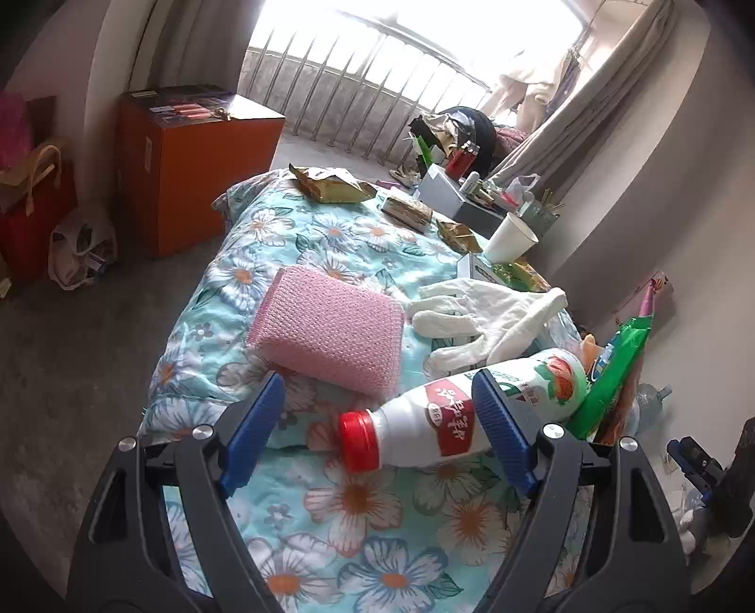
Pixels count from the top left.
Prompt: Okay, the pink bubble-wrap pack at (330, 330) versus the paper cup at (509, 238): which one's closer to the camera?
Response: Going with the pink bubble-wrap pack.

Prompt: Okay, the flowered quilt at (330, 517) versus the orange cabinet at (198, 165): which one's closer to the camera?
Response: Going with the flowered quilt.

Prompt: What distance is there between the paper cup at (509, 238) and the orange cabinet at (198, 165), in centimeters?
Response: I'd say 78cm.

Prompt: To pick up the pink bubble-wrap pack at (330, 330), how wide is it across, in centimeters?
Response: That'd be about 11cm.

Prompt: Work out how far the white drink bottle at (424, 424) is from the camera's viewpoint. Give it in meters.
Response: Estimated at 0.16m.

